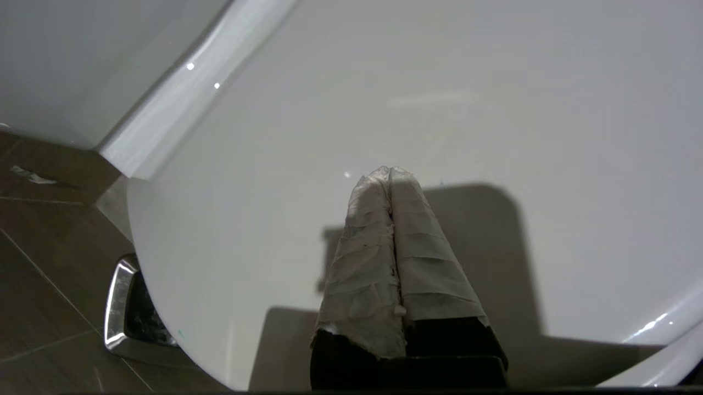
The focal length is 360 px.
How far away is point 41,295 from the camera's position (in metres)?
0.579

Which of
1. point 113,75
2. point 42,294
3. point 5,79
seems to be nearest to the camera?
point 5,79

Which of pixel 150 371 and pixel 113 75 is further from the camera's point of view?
pixel 150 371

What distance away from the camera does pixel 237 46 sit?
44.5 centimetres

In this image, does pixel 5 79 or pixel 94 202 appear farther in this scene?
pixel 94 202

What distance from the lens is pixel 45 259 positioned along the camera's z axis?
65.0cm

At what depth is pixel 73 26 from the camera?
1.080 ft

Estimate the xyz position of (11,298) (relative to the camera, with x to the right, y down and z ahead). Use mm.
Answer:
(-518, 145, 537)

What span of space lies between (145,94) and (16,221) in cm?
47.0

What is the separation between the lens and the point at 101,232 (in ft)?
2.798

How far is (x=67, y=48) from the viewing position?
338 mm

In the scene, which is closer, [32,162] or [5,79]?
[5,79]

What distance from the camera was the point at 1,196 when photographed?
694 millimetres

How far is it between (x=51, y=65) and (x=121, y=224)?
2.220 feet

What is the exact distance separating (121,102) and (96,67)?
0.218ft

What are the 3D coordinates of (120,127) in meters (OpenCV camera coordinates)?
(-0.302, -0.099, 0.460)

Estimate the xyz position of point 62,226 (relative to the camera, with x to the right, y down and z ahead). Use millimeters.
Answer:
(-628, 51, 764)

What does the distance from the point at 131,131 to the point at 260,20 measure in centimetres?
22.3

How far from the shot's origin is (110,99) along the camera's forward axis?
421 millimetres

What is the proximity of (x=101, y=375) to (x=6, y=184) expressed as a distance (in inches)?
17.14

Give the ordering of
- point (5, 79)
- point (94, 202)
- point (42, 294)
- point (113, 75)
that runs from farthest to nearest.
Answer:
point (94, 202) → point (42, 294) → point (113, 75) → point (5, 79)

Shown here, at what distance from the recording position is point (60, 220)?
77.7 cm

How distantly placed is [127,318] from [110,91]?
1.272 feet
